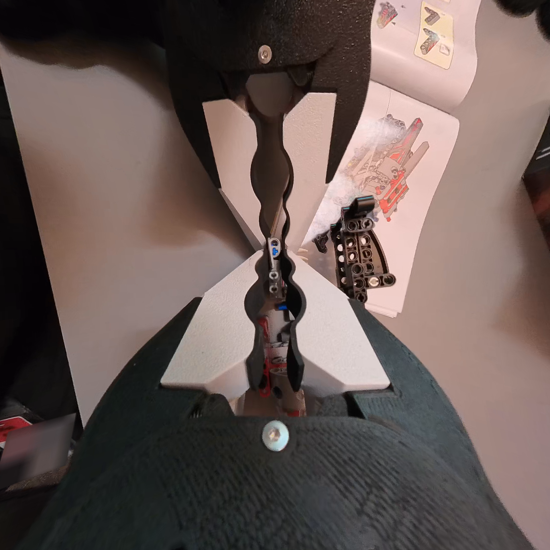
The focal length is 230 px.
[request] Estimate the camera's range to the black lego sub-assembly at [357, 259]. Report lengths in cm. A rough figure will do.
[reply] Close to 14 cm.
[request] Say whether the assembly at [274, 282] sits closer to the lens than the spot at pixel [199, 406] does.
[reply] no
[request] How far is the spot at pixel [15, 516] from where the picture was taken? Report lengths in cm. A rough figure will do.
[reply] 19 cm, roughly.
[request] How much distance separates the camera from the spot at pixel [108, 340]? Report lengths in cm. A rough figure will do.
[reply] The camera is 17 cm from the spot at pixel [108, 340].
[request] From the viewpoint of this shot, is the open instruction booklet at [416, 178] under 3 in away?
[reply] no
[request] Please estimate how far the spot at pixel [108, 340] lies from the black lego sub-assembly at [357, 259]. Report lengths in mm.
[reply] Close to 188 mm.
